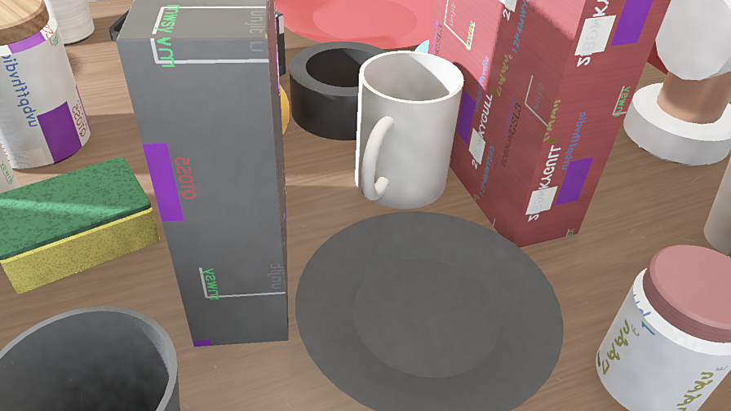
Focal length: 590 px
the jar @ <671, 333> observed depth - 307 mm
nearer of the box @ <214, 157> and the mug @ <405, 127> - the box
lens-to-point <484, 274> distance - 426 mm
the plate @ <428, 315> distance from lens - 399 mm
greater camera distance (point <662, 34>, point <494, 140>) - point <662, 34>
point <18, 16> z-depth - 435 mm
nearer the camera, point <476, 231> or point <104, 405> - point <104, 405>
